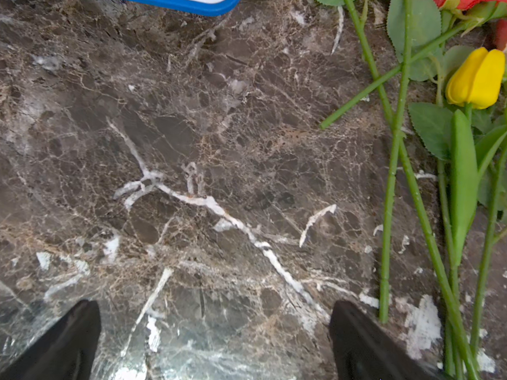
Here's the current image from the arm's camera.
### The yellow tulip @ 474,83, length end to end (inches)?
1.7 inches

### i need the depth for the yellow tulip @ 474,83
Use inches.
8.8 inches

